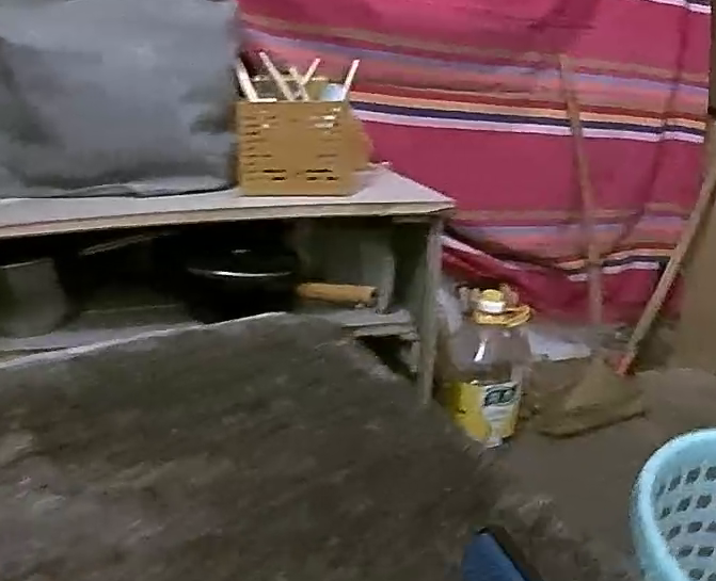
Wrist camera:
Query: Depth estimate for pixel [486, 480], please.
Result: roughly 38.4 centimetres
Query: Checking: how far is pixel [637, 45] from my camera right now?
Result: roughly 141.5 centimetres
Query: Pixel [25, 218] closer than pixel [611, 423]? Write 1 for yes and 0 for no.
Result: 1
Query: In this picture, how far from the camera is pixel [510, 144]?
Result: roughly 137.6 centimetres
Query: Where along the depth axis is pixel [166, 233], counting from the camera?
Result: roughly 98.4 centimetres
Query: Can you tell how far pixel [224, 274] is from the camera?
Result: roughly 89.8 centimetres
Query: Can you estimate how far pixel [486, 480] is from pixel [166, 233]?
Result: roughly 73.4 centimetres
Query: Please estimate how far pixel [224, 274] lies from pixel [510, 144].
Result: roughly 76.3 centimetres
